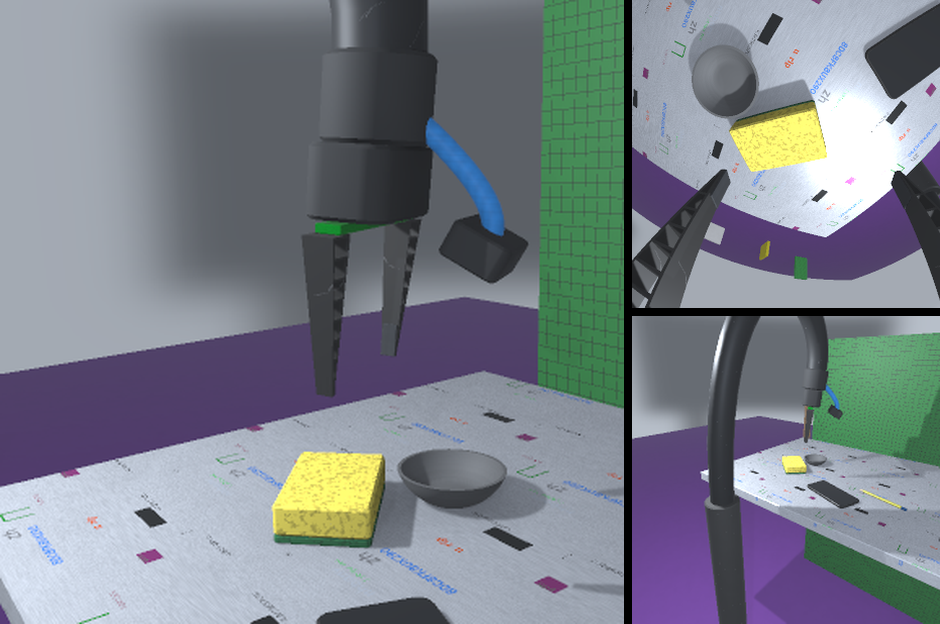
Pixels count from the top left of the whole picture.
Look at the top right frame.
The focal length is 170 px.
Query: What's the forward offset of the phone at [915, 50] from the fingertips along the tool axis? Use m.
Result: 0.113
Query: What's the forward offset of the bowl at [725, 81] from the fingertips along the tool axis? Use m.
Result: 0.119
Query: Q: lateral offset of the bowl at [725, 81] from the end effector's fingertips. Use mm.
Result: left 105
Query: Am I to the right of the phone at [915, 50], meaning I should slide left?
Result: no
